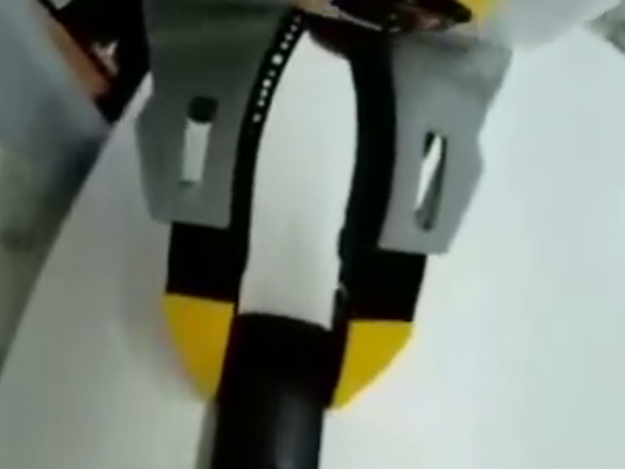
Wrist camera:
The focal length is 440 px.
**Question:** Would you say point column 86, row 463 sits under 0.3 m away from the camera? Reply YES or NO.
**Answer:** YES

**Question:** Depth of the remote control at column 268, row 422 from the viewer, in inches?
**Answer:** 5.5

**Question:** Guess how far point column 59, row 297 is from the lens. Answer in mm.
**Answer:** 159

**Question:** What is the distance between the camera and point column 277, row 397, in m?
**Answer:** 0.145

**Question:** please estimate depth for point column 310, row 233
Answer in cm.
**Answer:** 20.7

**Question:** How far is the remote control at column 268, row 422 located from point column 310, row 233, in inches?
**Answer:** 3.7

